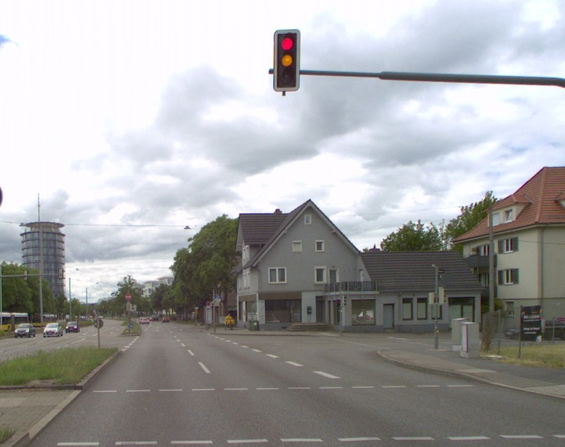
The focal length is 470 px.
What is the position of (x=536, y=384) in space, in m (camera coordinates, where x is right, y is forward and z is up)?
(5.08, 10.98, -3.40)

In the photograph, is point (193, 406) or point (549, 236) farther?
point (549, 236)

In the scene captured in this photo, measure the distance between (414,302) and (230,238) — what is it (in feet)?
83.8

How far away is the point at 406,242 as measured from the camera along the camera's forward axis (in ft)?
186

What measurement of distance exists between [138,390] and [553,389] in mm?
8220

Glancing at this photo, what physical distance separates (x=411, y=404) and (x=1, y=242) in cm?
746

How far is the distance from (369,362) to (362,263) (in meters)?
30.3

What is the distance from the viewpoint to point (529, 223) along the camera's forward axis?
47.4 m

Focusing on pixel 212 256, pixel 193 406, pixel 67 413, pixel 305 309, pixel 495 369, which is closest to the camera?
pixel 67 413

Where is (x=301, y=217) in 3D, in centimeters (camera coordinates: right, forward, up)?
(133, 4648, 38)

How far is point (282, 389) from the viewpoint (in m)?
9.82

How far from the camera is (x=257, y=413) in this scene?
7.14m

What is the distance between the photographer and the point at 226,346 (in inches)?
941

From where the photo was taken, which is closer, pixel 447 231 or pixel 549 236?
pixel 549 236

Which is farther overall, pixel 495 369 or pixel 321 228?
pixel 321 228

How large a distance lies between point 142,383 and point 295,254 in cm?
3605

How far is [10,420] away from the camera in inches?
222

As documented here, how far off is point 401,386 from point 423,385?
576 millimetres

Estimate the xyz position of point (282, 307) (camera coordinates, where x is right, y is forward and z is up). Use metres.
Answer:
(-0.18, 51.44, -8.92)

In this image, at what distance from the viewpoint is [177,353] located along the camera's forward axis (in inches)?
747

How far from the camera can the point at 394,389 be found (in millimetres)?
10266

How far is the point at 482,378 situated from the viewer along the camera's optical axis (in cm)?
1177

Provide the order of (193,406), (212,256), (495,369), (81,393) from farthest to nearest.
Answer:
(212,256)
(495,369)
(81,393)
(193,406)
